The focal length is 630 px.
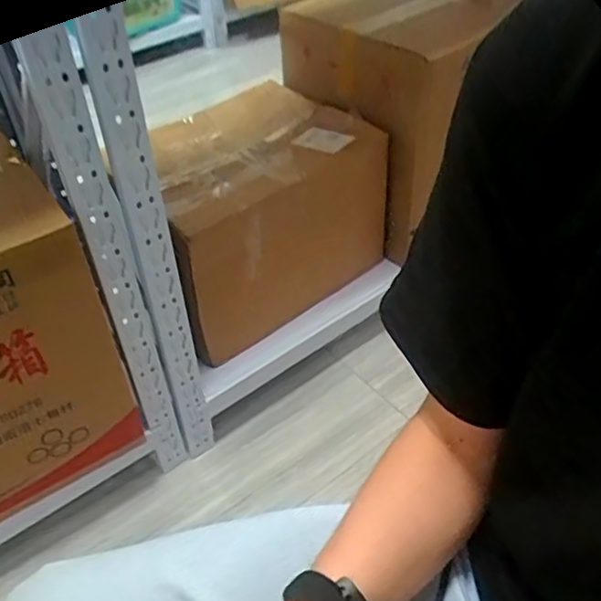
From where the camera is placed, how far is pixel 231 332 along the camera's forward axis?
1.118m

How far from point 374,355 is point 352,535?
0.911 metres

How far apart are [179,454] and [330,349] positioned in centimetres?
37.1

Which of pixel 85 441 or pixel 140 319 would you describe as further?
pixel 85 441

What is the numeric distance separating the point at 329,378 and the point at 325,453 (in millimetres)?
186

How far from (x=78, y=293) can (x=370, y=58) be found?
725 mm

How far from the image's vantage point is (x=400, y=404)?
4.228ft

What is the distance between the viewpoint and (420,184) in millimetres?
1193

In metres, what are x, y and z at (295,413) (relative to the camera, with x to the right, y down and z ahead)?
(-0.010, 0.234, 1.304)

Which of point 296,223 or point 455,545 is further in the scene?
point 296,223

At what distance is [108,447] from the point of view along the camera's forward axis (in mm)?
1078

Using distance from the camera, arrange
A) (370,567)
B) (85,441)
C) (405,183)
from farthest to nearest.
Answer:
(405,183) → (85,441) → (370,567)

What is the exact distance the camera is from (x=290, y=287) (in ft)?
3.905

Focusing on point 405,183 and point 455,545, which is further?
point 405,183

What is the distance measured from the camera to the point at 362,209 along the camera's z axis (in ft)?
4.122

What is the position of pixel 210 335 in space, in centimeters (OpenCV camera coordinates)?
(-15.4, 6.0, 107.6)

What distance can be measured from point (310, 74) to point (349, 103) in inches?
3.50

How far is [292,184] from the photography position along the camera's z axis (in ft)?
3.730

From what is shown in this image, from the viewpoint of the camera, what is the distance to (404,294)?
45.4 centimetres

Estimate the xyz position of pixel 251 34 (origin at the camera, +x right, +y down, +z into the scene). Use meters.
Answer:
(-0.188, -1.026, 2.425)

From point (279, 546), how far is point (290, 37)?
0.935 meters

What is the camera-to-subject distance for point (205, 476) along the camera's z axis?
118.8 centimetres

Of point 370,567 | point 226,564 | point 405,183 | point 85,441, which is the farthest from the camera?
point 405,183
